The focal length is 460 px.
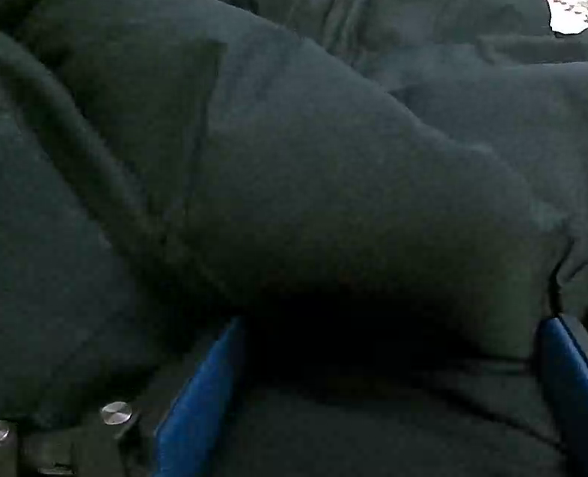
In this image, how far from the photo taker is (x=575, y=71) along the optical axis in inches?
5.21

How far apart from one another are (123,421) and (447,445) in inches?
2.58

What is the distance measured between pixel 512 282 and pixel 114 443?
3.56 inches

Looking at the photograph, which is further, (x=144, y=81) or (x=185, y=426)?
(x=144, y=81)

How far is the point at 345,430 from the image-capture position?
0.095 m

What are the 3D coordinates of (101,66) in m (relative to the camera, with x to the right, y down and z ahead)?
(-0.057, -0.046, 0.117)

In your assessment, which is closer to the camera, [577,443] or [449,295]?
[577,443]

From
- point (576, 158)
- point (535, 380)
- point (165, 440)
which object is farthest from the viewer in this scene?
point (576, 158)

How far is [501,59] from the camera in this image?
0.599 feet

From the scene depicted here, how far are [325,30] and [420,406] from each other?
201 mm

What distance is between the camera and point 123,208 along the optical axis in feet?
0.355

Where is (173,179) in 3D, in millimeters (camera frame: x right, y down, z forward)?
(-30, -14, 109)

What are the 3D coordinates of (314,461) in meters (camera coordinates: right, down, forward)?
(0.002, 0.047, 0.089)

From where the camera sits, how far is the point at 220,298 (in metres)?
0.112

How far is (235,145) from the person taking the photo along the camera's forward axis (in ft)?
0.348

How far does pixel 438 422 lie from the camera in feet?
0.304

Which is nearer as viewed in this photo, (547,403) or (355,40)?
(547,403)

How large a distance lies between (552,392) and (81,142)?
0.432 ft

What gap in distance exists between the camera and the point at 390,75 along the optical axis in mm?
190

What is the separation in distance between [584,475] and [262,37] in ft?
0.452

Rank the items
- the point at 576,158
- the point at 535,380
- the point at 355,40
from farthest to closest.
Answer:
the point at 355,40 > the point at 576,158 > the point at 535,380

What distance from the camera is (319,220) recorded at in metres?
0.100

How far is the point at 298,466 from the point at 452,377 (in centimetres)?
4.1
